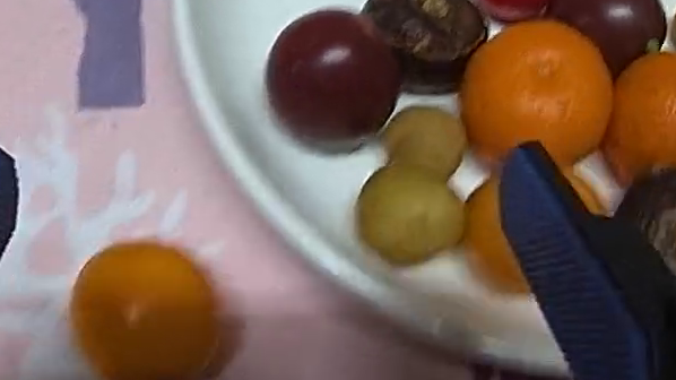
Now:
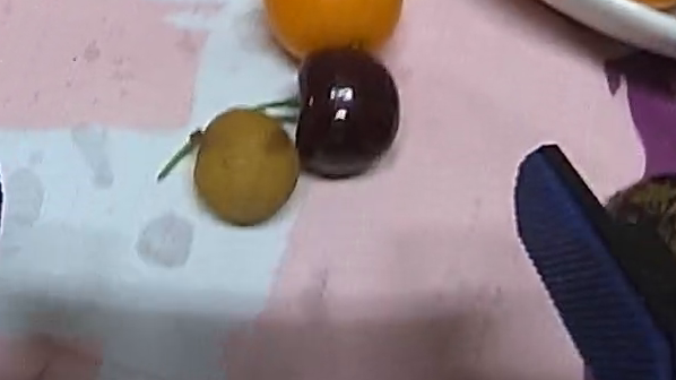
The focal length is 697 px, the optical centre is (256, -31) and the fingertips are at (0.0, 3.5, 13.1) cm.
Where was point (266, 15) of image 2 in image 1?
[75, 340]
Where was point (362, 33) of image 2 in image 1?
[169, 376]
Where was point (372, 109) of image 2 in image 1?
out of view
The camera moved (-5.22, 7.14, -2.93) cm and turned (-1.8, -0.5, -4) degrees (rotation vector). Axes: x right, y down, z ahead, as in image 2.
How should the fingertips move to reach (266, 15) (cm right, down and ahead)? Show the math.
Match in image 1: (75, 340)
Lens distortion: too large to triangulate
Depth ≈ 18.4 cm
Right of the camera = (x − centre x) × depth / focal length = (266 − 256) × 18.4 / 697 = 0.3 cm
Down from the camera = (y − centre y) × depth / focal length = (15 − (-31)) × 18.4 / 697 = 1.2 cm
Offset = (right, down, depth) − fingertips = (0.3, 1.2, 18.4) − (0.0, 3.5, 13.1) = (0.3, -2.3, 5.3) cm
Between the fingers? no
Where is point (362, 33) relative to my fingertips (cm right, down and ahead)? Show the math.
Match in image 1: (169, 376)
Lens distortion: too large to triangulate
Depth ≈ 17.4 cm
Right of the camera = (x − centre x) × depth / focal length = (362 − 256) × 17.4 / 697 = 2.6 cm
Down from the camera = (y − centre y) × depth / focal length = (33 − (-31)) × 17.4 / 697 = 1.6 cm
Offset = (right, down, depth) − fingertips = (2.6, 1.6, 17.4) − (0.0, 3.5, 13.1) = (2.6, -1.9, 4.3) cm
Between the fingers? no
